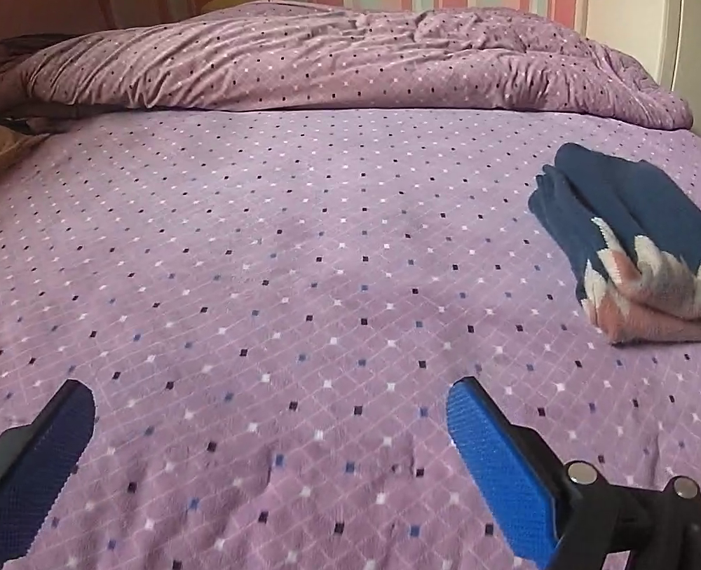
distance from point x=423, y=275 to point x=333, y=1?
A: 1018 millimeters B: 2390 millimeters C: 3661 millimeters D: 1560 millimeters
Answer:
D
What's the camera depth reading for point x=564, y=309?
A: 96 millimeters B: 431 millimeters C: 159 millimeters D: 262 millimeters
Answer:
B
Could you estimate how much farther point x=333, y=1 is from the camera than point x=74, y=486?
A: 1260 millimeters B: 2248 millimeters
Answer:
A
which of point x=183, y=207 and point x=423, y=275 does the camera see from farther away
A: point x=183, y=207 B: point x=423, y=275
Answer:
A
